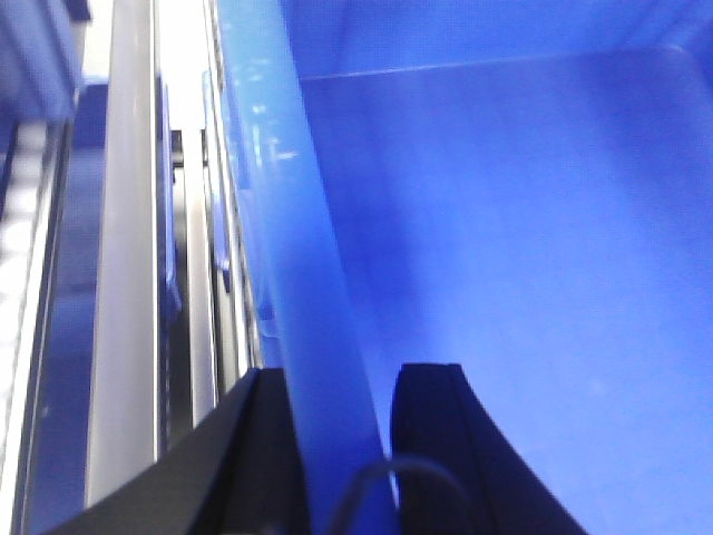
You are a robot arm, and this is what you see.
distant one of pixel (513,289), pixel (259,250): pixel (513,289)
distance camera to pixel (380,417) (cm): 25.8
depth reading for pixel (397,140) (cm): 31.4
